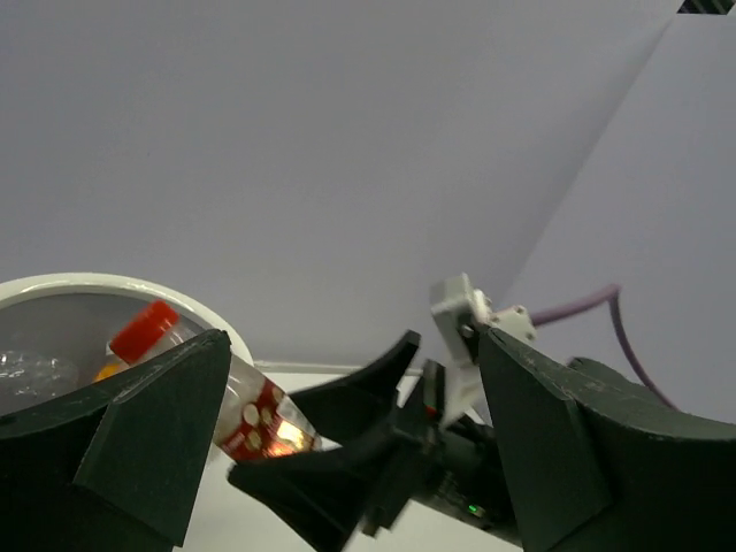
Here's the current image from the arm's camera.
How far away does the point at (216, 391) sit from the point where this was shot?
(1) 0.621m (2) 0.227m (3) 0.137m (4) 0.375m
3
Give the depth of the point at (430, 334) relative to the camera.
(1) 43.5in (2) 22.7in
1
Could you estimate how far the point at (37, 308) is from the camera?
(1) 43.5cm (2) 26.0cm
1
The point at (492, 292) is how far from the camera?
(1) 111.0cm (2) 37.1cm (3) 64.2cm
1
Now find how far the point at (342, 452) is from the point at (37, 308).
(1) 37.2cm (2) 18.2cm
1
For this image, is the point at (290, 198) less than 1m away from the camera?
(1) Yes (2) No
1
